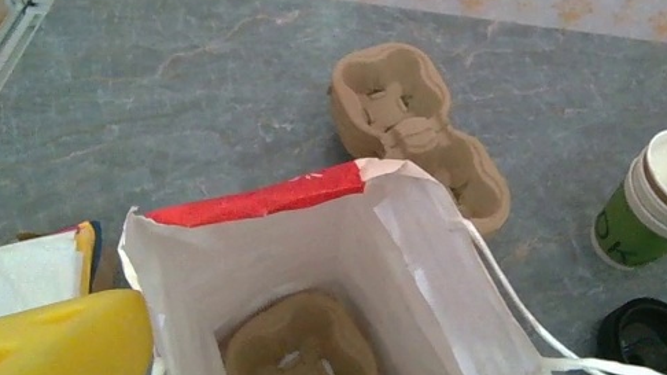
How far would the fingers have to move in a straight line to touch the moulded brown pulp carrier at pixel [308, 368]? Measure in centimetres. 39.2cm
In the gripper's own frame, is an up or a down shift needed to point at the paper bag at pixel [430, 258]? Down
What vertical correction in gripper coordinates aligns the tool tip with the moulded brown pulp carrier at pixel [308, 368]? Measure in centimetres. Down by 30.4cm
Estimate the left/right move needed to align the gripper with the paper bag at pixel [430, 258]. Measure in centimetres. Right by 1.1cm
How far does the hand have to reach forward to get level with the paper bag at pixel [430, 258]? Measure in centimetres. 14.6cm
